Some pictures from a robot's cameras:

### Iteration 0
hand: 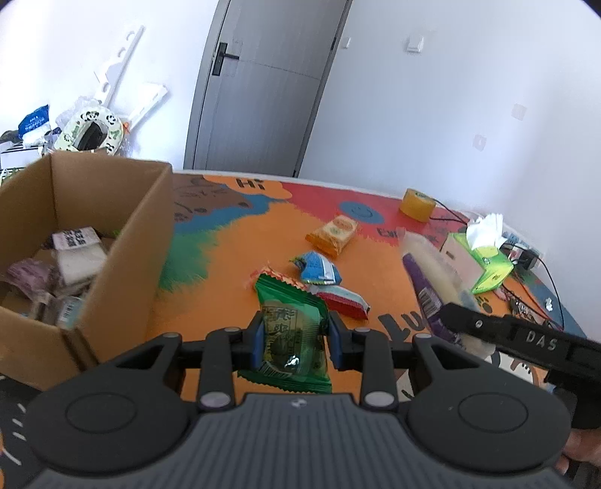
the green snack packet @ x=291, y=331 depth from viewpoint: 13.4 centimeters
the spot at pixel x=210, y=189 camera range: 44.5 centimeters

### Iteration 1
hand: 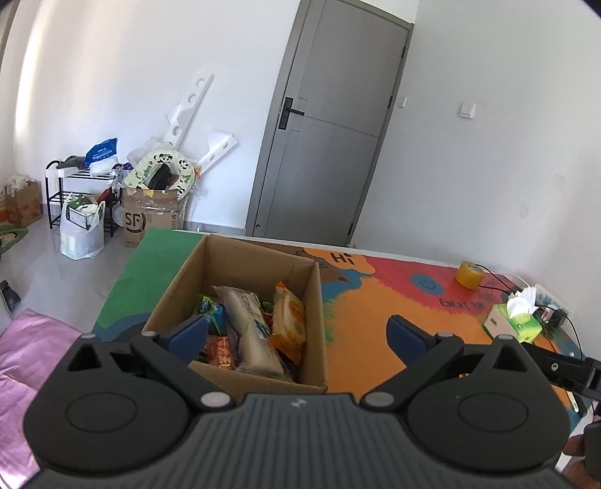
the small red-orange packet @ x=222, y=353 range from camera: 25.0 centimeters
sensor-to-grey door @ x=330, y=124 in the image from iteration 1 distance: 183.8 centimeters
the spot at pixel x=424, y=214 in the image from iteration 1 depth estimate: 145.4 centimeters

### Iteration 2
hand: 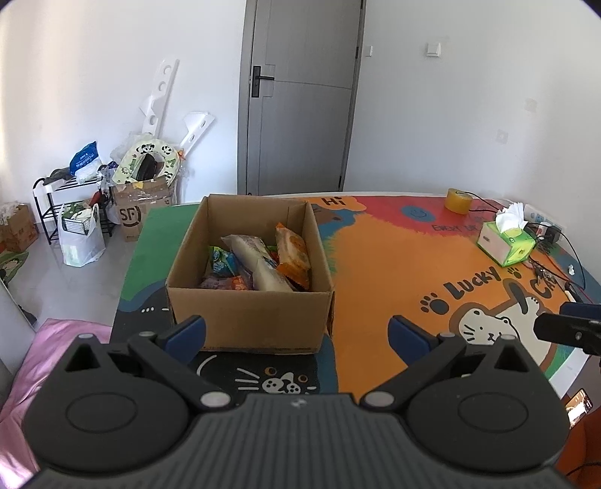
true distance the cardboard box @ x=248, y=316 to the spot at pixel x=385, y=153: 168.2 centimeters
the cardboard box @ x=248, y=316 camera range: 24.6 centimeters
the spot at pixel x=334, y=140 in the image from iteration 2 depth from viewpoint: 205.9 centimeters
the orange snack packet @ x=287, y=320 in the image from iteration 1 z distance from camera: 29.4 centimeters
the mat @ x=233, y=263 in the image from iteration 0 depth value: 30.6 centimeters
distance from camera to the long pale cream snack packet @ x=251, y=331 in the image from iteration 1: 26.6 centimeters
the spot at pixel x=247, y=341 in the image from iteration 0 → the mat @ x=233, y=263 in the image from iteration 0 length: 21.1 centimeters
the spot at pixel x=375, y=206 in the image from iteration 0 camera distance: 59.1 centimeters
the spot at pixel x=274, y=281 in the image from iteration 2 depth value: 29.6 centimeters
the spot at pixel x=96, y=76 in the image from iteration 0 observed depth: 110.4 centimeters
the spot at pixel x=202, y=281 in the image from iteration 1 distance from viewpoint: 38.0 centimeters
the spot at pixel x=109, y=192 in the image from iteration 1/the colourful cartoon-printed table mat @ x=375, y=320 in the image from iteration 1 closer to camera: the colourful cartoon-printed table mat @ x=375, y=320 in the image from iteration 1
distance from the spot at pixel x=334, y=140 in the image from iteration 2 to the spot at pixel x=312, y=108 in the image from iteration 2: 31.7 centimeters
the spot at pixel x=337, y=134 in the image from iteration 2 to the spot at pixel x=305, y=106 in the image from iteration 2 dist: 34.1 centimeters
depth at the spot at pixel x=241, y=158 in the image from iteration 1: 182.9 centimeters
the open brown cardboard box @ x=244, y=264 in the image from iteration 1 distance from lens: 36.9 centimeters
